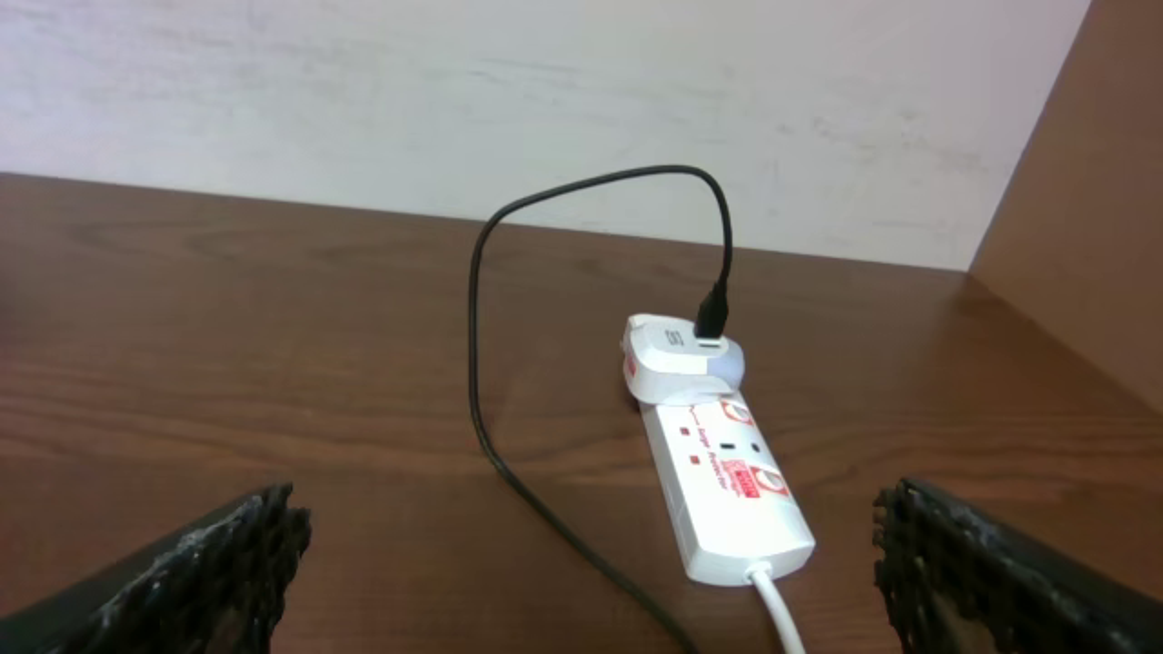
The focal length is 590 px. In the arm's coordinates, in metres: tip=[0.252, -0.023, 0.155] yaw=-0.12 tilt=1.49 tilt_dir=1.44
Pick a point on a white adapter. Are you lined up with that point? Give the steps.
White adapter: pixel (680, 369)
Going straight down, the gripper lands: below the image
Gap right in the image ≈ 0.074 m
Gap up in the image ≈ 0.231 m
Image right, in the arm's axes = (cos(yaw), sin(yaw)) = (cos(-0.12), sin(-0.12)) = (0.993, -0.120)
Image up, in the arm's axes = (-sin(yaw), cos(yaw)) = (0.120, 0.993)
Move = gap right · image right + gap up · image up = 0.074 · (0.993, -0.120) + 0.231 · (0.120, 0.993) = (0.101, 0.221) m
New position = tip + move = (0.252, -0.023) + (0.101, 0.221) = (0.353, 0.198) m
Length of the move = √(0.101² + 0.221²) = 0.243 m
Lined up (within 0.02 m)? 0.243 ≥ 0.02, so no
